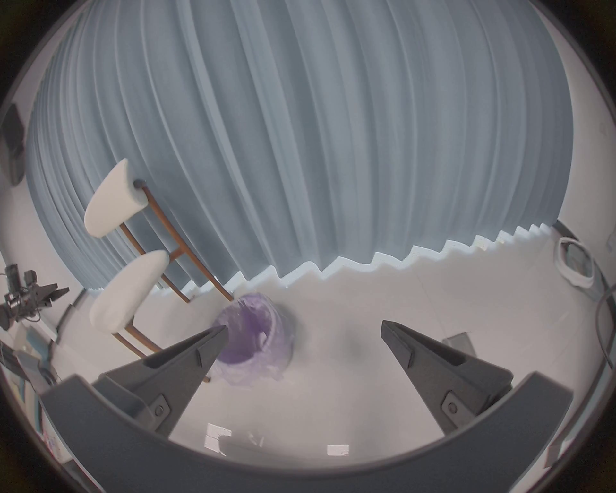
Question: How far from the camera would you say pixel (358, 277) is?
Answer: 76.0 cm

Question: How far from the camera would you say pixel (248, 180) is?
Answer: 54.4 cm

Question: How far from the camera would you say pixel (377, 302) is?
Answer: 62.9 cm

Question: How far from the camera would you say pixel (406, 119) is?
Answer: 37.9 cm

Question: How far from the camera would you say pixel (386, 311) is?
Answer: 58.7 cm

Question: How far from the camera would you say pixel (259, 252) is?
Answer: 84.2 cm

